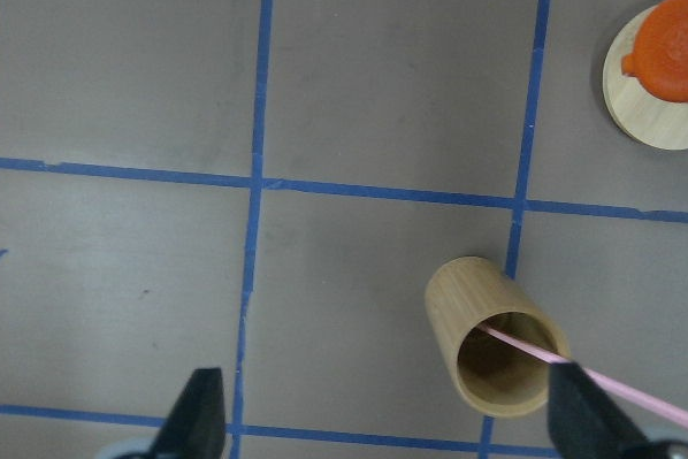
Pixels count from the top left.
Operator: How much reach is still needed along the approach axis to get level with the bamboo cup seen at <503, 381> in cm?
Robot: 23.8
Operator: Camera frame question: should the TCP go up or down to point at the bamboo cup seen at <503, 381>?
Robot: down
Operator: Looking down from my wrist, is the bamboo cup seen at <503, 381> off to my left?
Robot: No
